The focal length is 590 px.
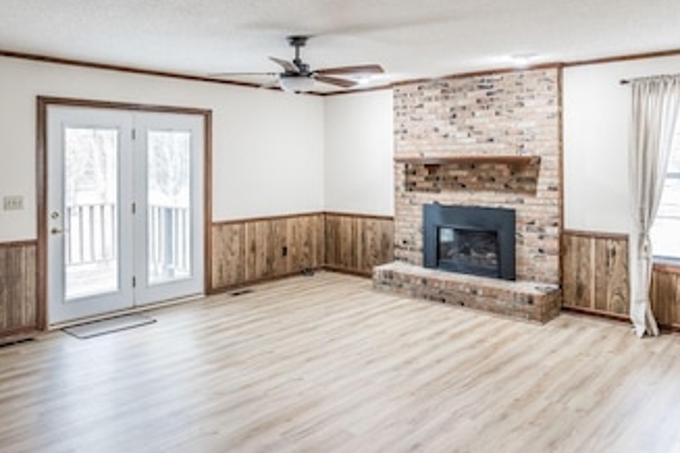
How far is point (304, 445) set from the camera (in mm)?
3387

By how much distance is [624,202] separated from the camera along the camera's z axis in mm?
5839

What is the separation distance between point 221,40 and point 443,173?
133 inches

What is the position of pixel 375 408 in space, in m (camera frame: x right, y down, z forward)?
(0.21, 1.13, 3.90)

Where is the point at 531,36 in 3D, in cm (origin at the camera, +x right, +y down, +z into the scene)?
(152, -153, 469)

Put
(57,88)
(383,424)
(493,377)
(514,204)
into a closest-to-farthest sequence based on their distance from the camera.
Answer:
(383,424) → (493,377) → (57,88) → (514,204)

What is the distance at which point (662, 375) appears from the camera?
4.58 meters

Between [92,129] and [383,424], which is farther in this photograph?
[92,129]

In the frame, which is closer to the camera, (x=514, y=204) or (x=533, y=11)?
(x=533, y=11)

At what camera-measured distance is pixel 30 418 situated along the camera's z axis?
3.67 meters

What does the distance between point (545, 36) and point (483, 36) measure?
0.50m

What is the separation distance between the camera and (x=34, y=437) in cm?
343

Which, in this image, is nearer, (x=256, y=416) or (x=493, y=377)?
(x=256, y=416)

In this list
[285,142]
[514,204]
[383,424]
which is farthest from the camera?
[285,142]

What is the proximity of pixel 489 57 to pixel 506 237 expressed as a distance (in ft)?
6.56

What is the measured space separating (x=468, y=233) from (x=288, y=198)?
2386mm

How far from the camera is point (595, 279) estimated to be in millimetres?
6058

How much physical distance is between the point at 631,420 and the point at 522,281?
8.80 ft

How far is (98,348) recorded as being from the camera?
5029 millimetres

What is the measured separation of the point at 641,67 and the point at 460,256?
2.72m

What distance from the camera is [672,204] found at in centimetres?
564

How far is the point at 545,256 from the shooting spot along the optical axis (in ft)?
20.7

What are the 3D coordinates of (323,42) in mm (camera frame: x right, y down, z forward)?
(-143, -1520, 4747)
